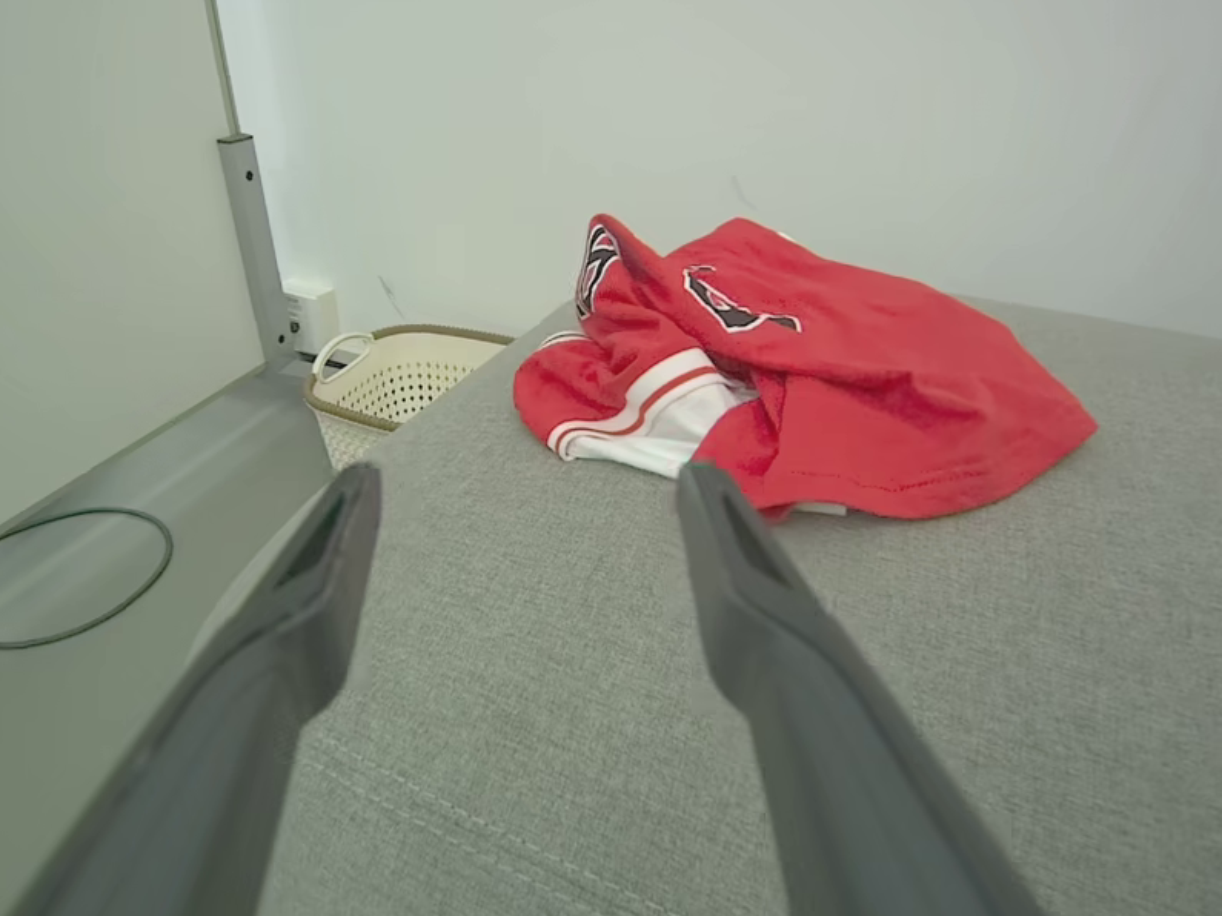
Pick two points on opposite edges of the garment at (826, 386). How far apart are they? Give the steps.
Real size: about 21.1 cm
Edge pixels: (578, 317), (1068, 455)
Size in pixels = sqrt((1068 - 578)^2 + (455 - 317)^2) = 509 px
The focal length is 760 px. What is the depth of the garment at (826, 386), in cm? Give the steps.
Distance from the camera = focal length * real size / size in pixels = 760 * 21.1 / 509 = 31.5 cm
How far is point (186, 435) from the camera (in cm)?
97.8
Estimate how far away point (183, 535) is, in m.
0.82
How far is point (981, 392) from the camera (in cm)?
29.8
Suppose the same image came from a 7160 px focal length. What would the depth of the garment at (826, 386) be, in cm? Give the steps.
Distance from the camera = focal length * real size / size in pixels = 7160 * 21.1 / 509 = 296.8 cm
